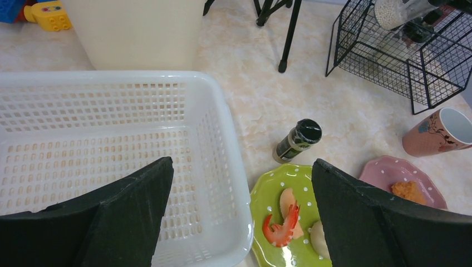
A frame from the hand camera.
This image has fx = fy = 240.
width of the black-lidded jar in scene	3.5 cm
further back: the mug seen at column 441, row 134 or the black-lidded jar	the mug
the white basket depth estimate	36.4 cm
